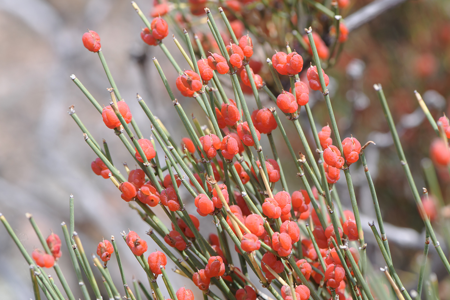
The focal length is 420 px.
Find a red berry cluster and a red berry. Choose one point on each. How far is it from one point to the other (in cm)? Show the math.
Red berry cluster: at (155, 32), depth ≈ 14.5 cm
Red berry: at (54, 245), depth ≈ 14.3 cm
Difference in the image plane ≈ 8.0 cm
Depth difference = 14.5 - 14.3 = 0.2 cm
Distance = √(difference in the image plane² + depth difference²) = √(8.0² + 0.2²) = 8.0 cm
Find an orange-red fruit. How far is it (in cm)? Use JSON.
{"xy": [351, 149], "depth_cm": 12.6}
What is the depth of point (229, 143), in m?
0.125
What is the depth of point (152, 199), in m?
0.133
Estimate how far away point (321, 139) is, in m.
0.136
